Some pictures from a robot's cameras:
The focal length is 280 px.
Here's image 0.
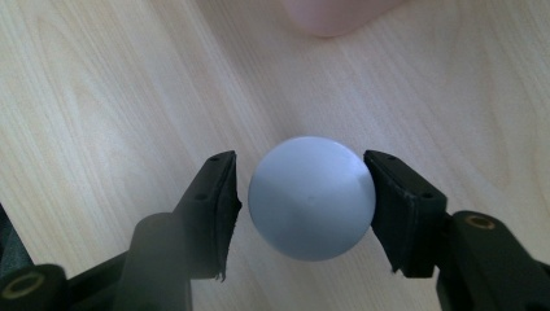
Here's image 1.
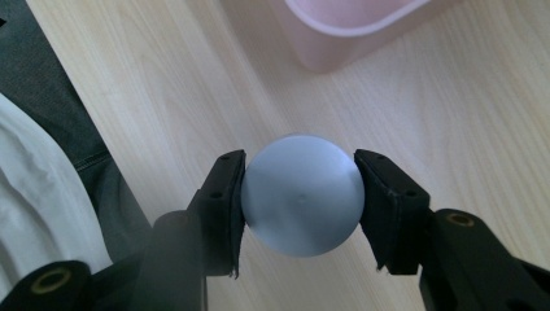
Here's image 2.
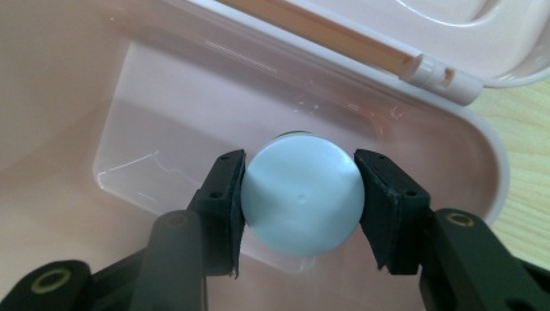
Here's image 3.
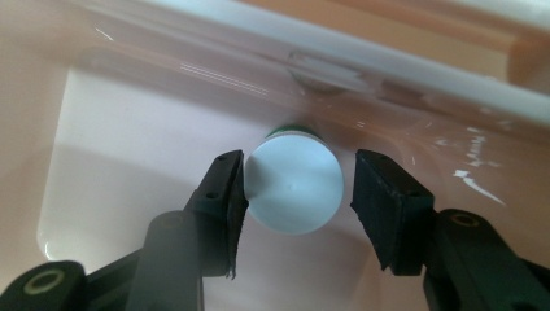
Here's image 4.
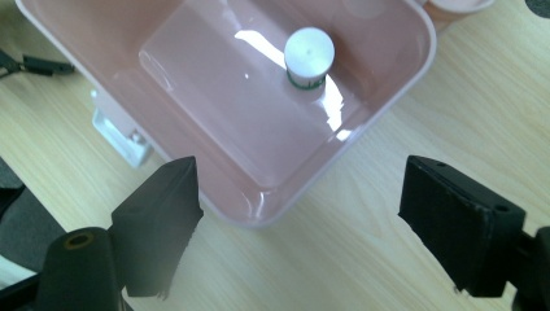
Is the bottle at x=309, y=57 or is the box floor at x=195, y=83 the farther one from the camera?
The box floor.

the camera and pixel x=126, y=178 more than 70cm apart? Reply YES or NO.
NO.

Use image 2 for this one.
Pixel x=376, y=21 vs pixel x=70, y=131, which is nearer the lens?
Pixel x=376, y=21.

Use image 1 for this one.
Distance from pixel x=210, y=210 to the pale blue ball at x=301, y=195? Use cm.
2.9cm.

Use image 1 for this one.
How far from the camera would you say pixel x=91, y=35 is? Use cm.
23.8cm.

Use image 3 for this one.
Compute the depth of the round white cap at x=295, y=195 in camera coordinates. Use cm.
9.0cm.

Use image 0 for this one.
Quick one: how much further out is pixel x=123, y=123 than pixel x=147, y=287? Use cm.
9.8cm.

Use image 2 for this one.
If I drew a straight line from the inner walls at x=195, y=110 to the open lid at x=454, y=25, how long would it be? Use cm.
17.5cm.

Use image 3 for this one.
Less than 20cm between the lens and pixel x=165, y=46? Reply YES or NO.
YES.

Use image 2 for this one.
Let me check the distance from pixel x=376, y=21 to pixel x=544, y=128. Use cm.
19.0cm.

